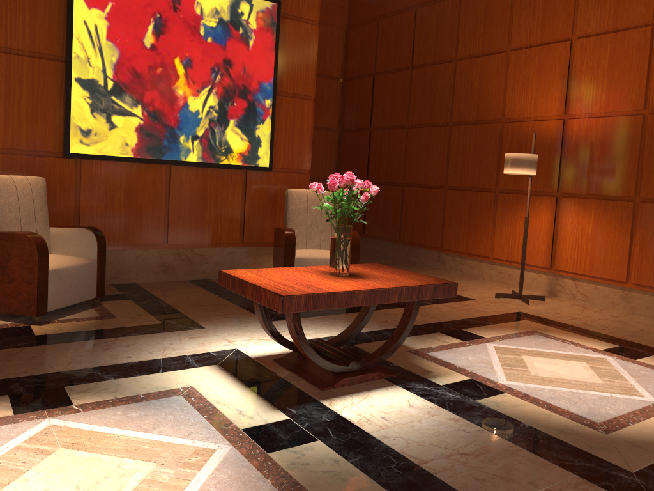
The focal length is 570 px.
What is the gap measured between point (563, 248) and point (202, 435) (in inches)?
182

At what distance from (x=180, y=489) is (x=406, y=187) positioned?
625 cm

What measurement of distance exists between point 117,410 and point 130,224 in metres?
2.94

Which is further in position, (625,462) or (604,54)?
(604,54)

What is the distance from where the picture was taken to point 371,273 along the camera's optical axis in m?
3.38

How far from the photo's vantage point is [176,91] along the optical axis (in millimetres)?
5265

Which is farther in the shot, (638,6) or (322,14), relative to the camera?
(322,14)

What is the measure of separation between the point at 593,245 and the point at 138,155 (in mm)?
4430

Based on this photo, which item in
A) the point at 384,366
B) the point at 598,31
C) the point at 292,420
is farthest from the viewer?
the point at 598,31

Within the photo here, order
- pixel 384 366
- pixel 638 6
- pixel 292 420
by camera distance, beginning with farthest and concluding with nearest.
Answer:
1. pixel 638 6
2. pixel 384 366
3. pixel 292 420

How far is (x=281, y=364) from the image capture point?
10.7ft

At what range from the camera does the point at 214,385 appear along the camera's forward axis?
2.88m

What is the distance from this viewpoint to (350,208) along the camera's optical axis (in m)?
3.32

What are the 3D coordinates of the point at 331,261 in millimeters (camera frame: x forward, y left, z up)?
(3219, -27, -221)

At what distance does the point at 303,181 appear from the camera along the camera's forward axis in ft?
20.4

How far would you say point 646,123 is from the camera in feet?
17.0

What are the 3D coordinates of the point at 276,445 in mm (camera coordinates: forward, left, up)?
(2283, 205, -896)

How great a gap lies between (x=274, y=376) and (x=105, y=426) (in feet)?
3.12

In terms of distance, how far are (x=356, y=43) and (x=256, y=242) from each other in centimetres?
426

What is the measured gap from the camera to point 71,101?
477cm

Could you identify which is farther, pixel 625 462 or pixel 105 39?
pixel 105 39

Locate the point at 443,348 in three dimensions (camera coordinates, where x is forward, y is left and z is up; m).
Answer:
(3.79, -0.78, -0.84)

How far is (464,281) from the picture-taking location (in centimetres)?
655
